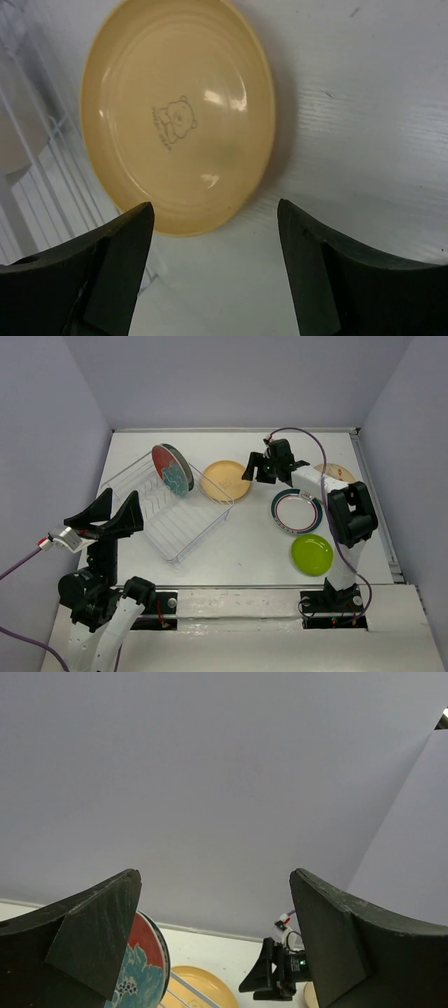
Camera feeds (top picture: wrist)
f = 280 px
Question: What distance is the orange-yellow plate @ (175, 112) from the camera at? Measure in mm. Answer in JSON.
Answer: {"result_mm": 239}

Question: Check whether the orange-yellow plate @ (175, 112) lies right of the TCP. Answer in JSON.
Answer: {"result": false}

